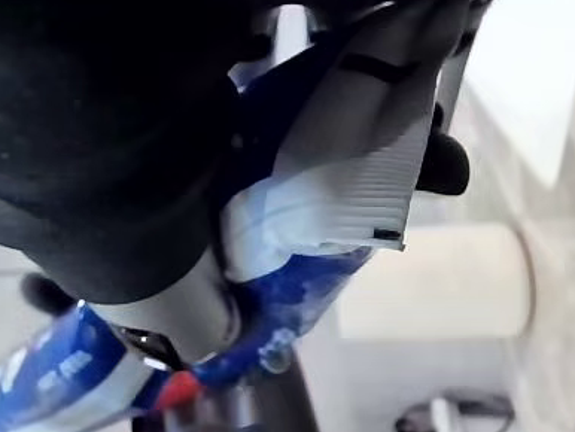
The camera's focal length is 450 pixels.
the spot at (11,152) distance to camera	6.7 cm.
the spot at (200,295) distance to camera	11.5 cm.
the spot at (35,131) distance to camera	6.5 cm.
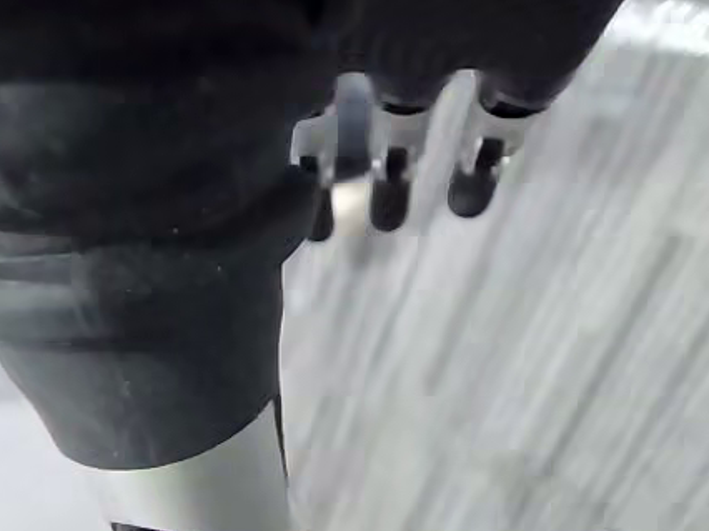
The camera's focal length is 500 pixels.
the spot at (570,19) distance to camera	8.3 cm.
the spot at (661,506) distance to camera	57.3 cm.
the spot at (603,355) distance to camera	63.0 cm.
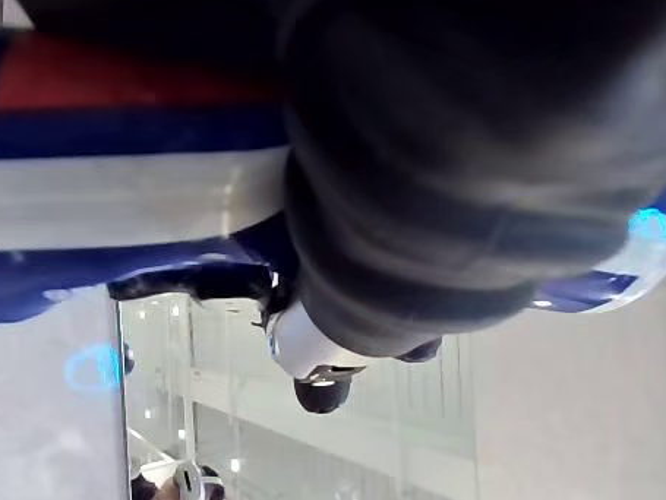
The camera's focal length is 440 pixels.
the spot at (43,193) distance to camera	7.8 cm.
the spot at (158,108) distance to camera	7.7 cm.
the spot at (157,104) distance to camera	7.7 cm.
